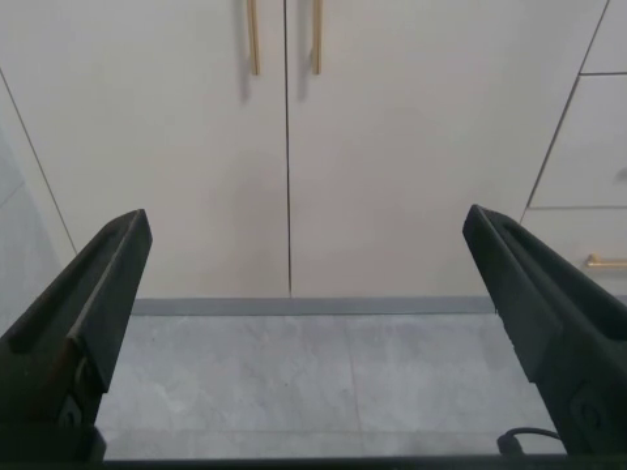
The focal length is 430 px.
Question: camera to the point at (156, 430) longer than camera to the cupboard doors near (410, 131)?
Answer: yes

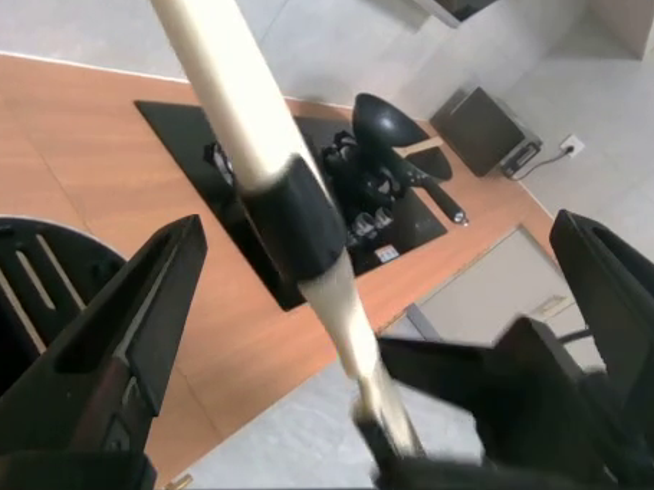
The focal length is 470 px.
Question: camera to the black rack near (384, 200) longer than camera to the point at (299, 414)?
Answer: no

